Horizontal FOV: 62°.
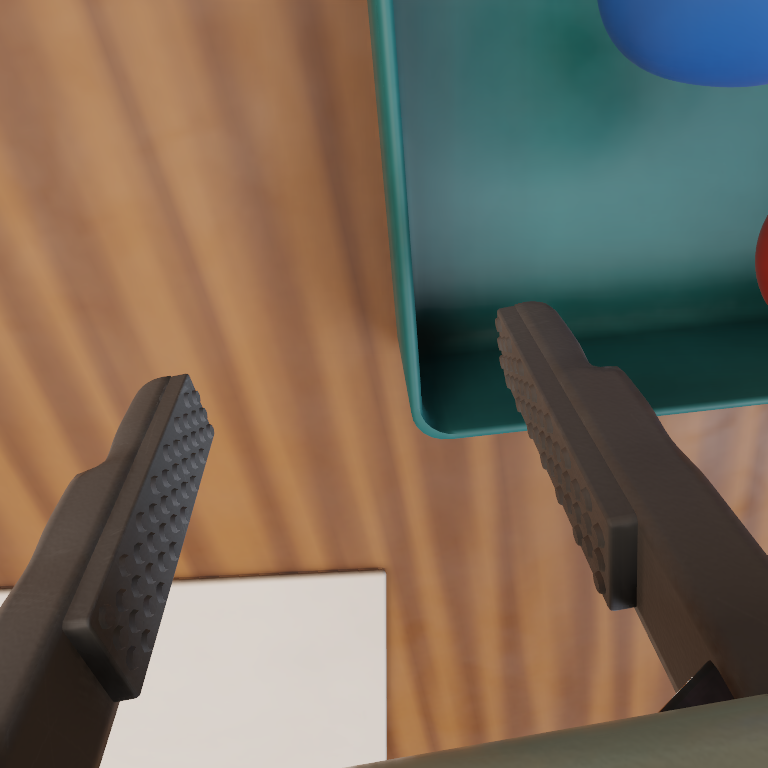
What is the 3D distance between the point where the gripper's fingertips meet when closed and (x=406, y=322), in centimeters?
2.4

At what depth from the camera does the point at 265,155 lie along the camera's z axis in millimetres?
178

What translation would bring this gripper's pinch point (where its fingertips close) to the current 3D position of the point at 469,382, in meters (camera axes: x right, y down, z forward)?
(0.033, 0.005, 0.055)

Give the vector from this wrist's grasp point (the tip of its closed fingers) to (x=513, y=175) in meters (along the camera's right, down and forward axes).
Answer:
(0.044, -0.054, 0.048)

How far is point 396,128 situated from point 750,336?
0.136 metres

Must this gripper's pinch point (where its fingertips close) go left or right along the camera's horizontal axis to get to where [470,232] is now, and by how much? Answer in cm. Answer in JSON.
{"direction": "right", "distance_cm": 3.3}

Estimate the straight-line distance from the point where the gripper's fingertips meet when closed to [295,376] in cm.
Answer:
8.3

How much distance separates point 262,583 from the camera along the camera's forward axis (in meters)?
0.258

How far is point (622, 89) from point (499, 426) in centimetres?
9.7

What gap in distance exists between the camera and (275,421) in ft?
0.734

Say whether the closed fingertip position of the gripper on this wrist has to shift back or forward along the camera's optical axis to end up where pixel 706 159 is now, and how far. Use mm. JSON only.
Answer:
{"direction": "forward", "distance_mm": 49}

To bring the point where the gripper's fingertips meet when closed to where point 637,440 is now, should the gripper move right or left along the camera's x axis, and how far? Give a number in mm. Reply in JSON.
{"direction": "right", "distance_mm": 40}

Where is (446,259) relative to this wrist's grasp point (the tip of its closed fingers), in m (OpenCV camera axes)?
(0.026, -0.033, 0.059)

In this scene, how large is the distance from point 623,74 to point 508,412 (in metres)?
0.096

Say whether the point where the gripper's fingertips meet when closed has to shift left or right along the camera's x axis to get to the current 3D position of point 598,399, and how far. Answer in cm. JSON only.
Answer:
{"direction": "right", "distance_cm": 3.8}

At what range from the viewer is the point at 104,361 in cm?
20.8

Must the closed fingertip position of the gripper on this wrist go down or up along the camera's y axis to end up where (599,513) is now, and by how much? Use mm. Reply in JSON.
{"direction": "down", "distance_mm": 21}

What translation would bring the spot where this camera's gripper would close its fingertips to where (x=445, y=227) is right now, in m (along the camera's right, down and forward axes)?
(0.026, -0.041, 0.054)

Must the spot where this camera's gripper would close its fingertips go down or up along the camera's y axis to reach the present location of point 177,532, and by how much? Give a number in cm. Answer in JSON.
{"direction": "down", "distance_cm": 3.0}

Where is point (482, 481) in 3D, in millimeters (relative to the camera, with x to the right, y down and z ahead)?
(38, 37, 243)
